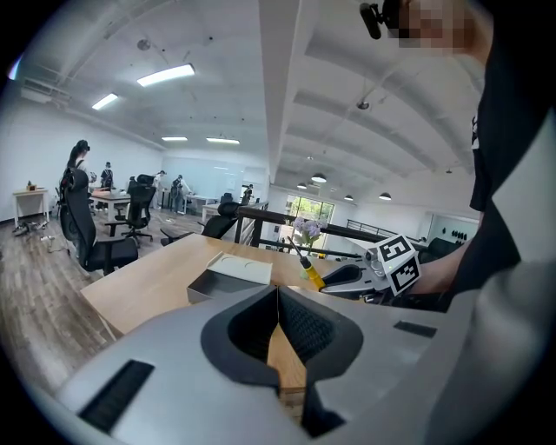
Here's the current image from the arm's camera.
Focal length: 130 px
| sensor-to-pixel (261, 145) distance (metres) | 4.64 |
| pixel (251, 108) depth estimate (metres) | 3.16 |
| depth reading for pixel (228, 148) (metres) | 4.80 |
